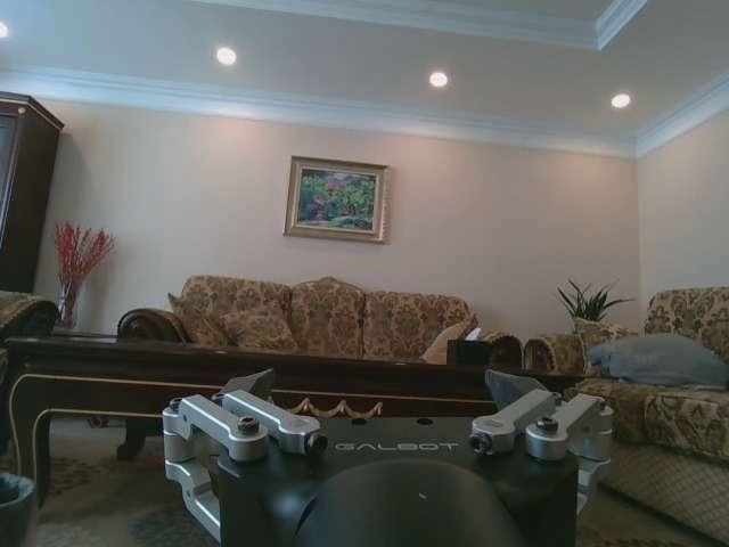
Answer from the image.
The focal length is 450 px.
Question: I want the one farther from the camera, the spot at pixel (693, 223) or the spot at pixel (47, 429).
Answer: the spot at pixel (693, 223)

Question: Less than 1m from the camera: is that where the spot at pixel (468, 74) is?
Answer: no

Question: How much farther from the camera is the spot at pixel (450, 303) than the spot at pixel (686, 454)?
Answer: 1.78m

